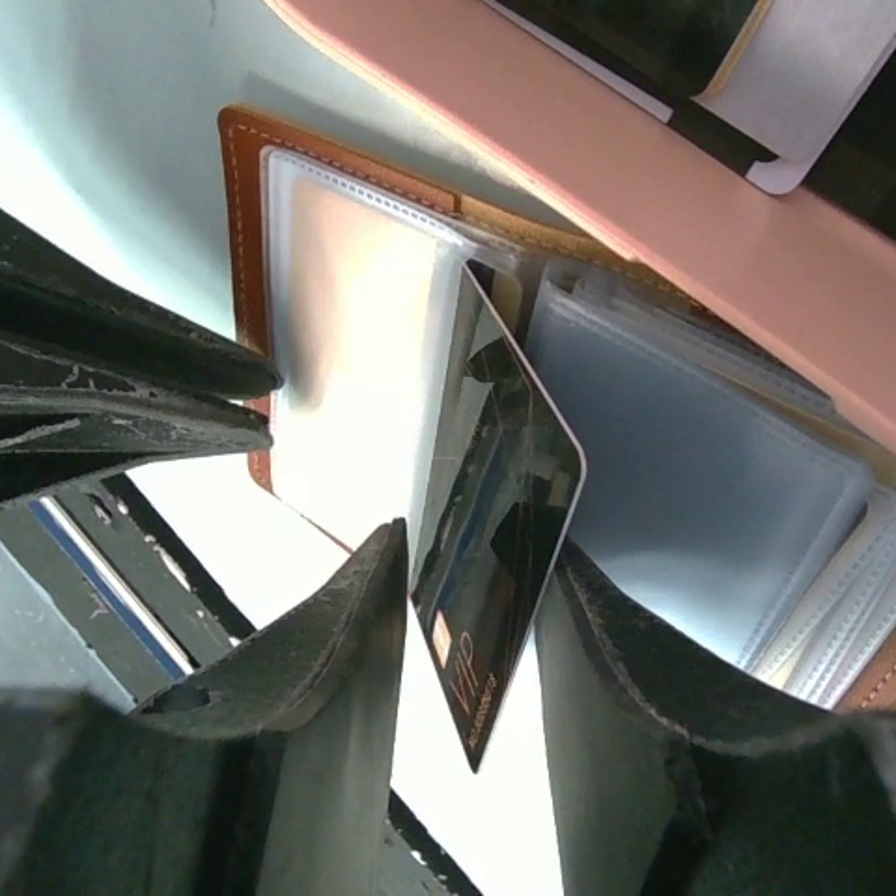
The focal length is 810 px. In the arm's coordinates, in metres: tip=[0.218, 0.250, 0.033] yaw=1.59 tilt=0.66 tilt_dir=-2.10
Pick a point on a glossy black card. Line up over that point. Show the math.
Glossy black card: pixel (508, 456)
Where the gripper would land: (470, 539)
Error right in the image ~ 0.007 m
Error up in the image ~ 0.021 m
Image right, in the arm's axes = (cos(yaw), sin(yaw)) = (cos(1.59), sin(1.59)) = (-0.019, 1.000)
Image up, in the arm's axes = (-sin(yaw), cos(yaw)) = (-1.000, -0.019)
Move = error right * image right + error up * image up = 0.007 * (-0.019, 1.000) + 0.021 * (-1.000, -0.019) = (-0.021, 0.007) m
New position = tip + move = (0.218, 0.250) + (-0.021, 0.007) = (0.197, 0.257) m
Distance to move = sqrt((-0.021)**2 + 0.007**2) = 0.022 m
Lined up before moving (within 0.02 m)? 0.022 >= 0.02, so no
